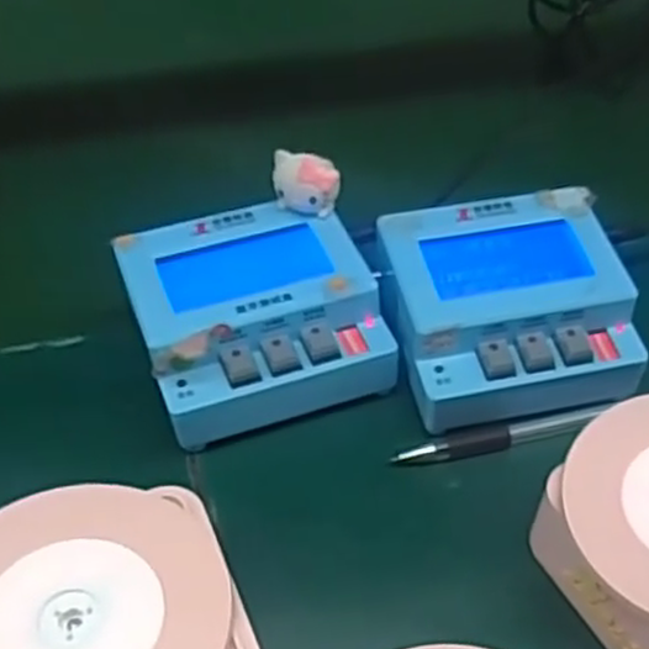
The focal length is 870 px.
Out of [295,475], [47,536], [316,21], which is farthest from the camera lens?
[316,21]

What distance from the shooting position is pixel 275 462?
1.239 feet

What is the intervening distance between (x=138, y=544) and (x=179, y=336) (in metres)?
0.10

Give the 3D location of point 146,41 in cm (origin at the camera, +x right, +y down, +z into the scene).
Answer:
(-13.2, -20.9, 73.9)

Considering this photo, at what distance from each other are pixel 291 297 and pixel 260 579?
0.12 m

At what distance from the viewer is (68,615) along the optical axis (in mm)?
282

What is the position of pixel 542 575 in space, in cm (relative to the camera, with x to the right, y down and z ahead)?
(8.8, 10.1, 33.4)

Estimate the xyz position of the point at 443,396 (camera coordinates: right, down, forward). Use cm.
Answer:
(5.1, 3.1, 36.7)

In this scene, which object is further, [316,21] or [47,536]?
[316,21]

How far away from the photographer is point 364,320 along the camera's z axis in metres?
0.40

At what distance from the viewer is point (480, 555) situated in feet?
1.13

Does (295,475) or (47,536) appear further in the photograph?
(295,475)

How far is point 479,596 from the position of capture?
334 millimetres

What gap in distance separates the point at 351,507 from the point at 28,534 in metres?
0.13

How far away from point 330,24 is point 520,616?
53.3 cm

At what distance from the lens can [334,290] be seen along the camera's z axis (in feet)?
1.26

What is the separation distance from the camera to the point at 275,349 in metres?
0.38

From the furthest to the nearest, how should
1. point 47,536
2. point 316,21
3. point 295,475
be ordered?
point 316,21
point 295,475
point 47,536

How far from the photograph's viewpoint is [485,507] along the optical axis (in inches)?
14.07

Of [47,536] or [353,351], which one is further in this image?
[353,351]

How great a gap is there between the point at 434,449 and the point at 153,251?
0.506 ft

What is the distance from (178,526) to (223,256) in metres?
0.15

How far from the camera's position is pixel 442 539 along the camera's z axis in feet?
1.16
